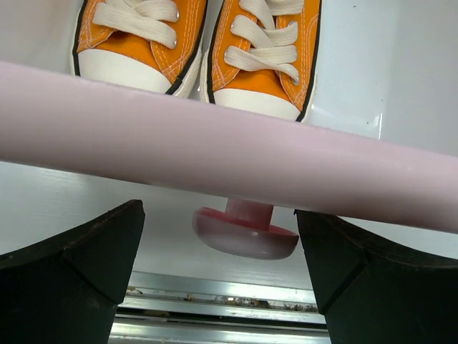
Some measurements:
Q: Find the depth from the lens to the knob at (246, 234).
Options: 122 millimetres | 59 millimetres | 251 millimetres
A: 122 millimetres
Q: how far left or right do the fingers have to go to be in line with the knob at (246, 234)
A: 13 millimetres right.
